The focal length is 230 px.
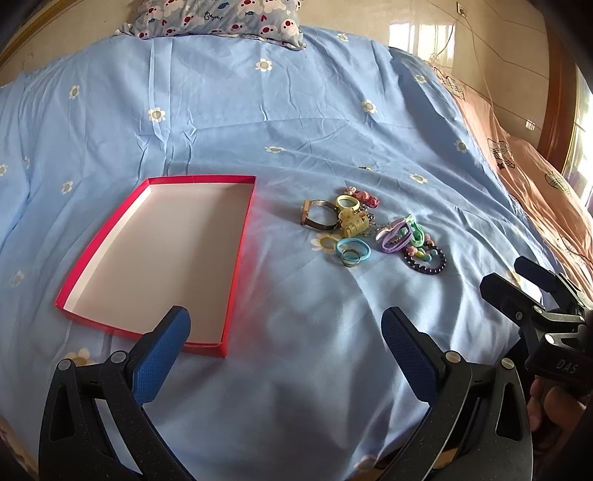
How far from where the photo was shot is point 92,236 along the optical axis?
0.848ft

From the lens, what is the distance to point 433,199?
355mm

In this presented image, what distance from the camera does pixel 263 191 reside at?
374mm

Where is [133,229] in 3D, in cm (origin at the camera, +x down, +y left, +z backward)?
(-2.1, 23.0, -29.0)

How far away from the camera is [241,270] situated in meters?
0.246

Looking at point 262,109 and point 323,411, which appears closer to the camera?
point 323,411

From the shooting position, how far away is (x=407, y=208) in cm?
34.2

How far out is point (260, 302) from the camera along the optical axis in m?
0.212

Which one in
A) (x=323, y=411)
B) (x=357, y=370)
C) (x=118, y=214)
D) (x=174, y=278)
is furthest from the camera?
(x=118, y=214)

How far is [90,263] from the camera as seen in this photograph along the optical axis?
0.220 m

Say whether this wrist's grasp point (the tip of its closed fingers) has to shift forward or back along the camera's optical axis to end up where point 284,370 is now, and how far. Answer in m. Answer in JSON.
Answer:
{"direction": "forward", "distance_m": 0.027}

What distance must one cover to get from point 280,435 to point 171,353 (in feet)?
0.349

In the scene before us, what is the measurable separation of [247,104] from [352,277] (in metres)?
0.525

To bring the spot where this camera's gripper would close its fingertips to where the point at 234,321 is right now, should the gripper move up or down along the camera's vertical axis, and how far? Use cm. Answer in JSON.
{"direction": "down", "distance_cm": 3.6}

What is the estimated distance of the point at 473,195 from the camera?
44.8 cm

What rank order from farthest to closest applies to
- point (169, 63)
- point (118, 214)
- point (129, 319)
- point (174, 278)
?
1. point (169, 63)
2. point (118, 214)
3. point (174, 278)
4. point (129, 319)

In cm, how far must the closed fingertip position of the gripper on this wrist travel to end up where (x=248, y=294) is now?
9.8

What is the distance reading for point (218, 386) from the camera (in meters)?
0.146

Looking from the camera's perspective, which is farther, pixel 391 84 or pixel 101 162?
pixel 391 84

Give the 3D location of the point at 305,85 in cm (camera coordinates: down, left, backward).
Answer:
(-44.9, -5.4, -53.4)

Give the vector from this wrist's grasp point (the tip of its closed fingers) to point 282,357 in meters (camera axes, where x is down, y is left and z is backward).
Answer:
(0.056, 0.003, -0.036)

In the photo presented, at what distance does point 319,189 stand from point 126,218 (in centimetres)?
32.5

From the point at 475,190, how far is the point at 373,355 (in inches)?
23.09

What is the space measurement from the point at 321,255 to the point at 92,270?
11.90 inches

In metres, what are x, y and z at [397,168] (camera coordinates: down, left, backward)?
(-0.179, -0.267, -0.479)

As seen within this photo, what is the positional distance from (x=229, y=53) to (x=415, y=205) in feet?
2.001

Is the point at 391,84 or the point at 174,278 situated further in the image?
the point at 391,84
